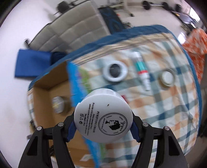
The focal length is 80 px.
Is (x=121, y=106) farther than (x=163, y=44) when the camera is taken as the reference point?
No

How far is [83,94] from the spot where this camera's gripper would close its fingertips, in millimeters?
116

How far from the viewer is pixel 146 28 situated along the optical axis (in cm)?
24.1

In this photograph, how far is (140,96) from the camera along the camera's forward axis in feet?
0.814

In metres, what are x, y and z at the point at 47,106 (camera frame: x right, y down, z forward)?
(-0.285, 0.099, 0.334)

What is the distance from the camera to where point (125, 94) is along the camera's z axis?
26.6cm

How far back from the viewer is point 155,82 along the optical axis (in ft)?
0.774

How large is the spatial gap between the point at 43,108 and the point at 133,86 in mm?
413

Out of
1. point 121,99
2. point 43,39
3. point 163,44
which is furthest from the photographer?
point 43,39

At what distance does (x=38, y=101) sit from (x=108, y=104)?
1.257 feet

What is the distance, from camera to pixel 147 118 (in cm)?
23.0

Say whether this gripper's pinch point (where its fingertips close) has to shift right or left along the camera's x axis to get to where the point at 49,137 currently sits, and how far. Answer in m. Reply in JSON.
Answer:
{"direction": "left", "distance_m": 0.057}

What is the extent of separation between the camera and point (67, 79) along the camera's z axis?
0.331 metres

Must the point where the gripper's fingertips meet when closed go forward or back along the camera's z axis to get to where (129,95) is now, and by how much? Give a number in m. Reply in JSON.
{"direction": "forward", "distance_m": 0.131}

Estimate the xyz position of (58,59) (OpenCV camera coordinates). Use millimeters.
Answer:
(-492, -314, 740)

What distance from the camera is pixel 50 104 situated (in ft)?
1.156

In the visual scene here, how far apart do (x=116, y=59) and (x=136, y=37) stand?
0.426 ft

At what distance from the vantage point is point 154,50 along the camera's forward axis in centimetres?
23.3

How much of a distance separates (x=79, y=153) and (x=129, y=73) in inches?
15.34

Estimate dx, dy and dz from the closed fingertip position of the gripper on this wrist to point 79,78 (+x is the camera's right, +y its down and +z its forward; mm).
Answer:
(-74, -65, 111)

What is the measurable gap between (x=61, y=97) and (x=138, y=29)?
1.443 ft

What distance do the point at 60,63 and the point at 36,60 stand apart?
0.554 m

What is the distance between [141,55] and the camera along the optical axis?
256 mm

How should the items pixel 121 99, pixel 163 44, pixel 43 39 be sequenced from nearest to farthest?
pixel 121 99, pixel 163 44, pixel 43 39

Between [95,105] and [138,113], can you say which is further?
[138,113]

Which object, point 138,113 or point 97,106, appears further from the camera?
point 138,113

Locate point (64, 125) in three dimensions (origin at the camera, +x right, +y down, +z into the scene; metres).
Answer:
(-0.041, 0.040, 0.070)
